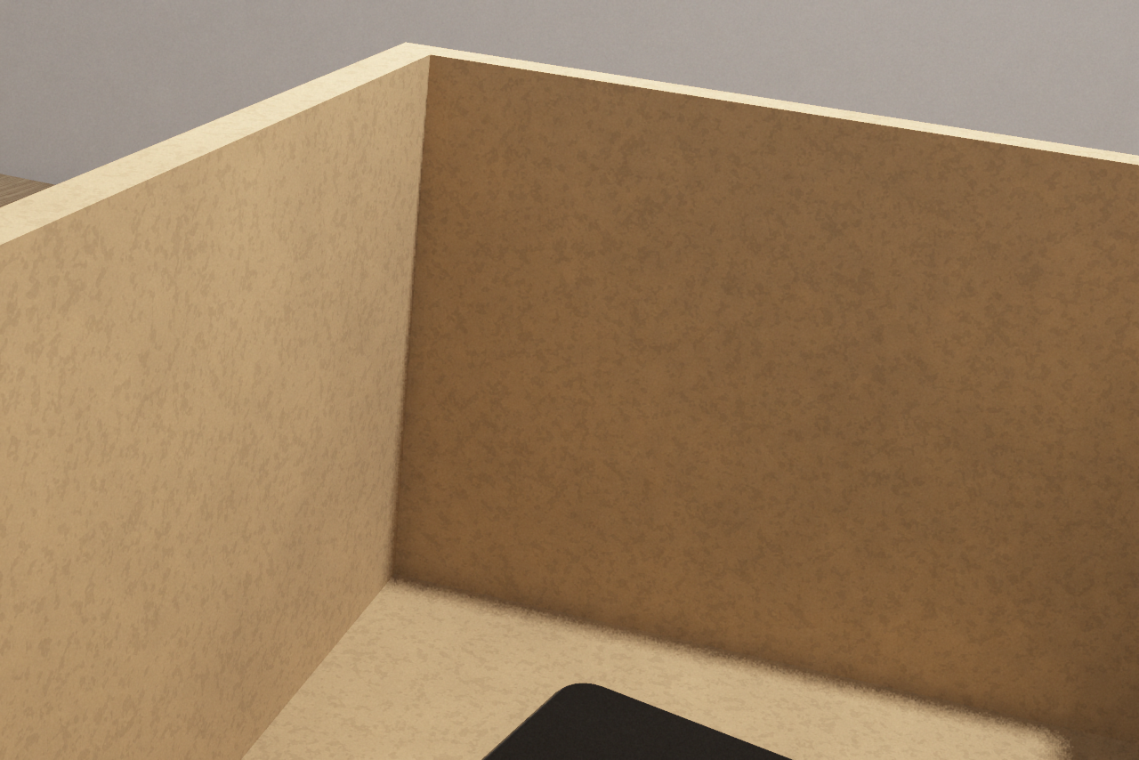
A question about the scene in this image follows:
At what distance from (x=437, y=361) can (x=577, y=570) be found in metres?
0.08

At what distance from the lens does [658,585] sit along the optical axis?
49.8 centimetres

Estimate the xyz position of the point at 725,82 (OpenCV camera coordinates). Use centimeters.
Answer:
(32.4, -61.7, 337.7)

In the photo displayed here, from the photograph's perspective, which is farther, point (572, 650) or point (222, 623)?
point (572, 650)

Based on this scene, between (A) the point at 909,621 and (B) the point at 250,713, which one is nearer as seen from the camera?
(B) the point at 250,713

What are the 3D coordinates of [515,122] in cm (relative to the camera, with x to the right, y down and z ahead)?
(-1.5, -7.3, 46.1)

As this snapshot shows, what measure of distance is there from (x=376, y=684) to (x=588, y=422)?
0.10m

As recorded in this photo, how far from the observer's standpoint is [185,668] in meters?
0.38

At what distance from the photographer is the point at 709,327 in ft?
1.53

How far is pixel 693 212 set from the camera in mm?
455

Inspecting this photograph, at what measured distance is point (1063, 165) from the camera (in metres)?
0.42

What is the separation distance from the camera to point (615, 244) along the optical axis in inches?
18.30

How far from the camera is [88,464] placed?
316 mm

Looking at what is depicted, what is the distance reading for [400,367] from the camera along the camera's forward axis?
0.49 m

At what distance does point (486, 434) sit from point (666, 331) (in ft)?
0.22

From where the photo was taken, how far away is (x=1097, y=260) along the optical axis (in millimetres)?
430

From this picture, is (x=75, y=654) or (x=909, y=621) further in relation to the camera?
(x=909, y=621)

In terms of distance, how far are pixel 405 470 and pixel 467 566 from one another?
37 mm

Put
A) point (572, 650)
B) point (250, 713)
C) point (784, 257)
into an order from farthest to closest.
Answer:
1. point (572, 650)
2. point (784, 257)
3. point (250, 713)

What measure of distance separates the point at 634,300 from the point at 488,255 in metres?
0.04

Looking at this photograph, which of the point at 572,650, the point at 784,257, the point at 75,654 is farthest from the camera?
the point at 572,650

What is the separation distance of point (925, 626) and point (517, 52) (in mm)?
3123

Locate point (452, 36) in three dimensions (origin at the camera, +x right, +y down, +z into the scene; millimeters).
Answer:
(-254, -745, 3529)
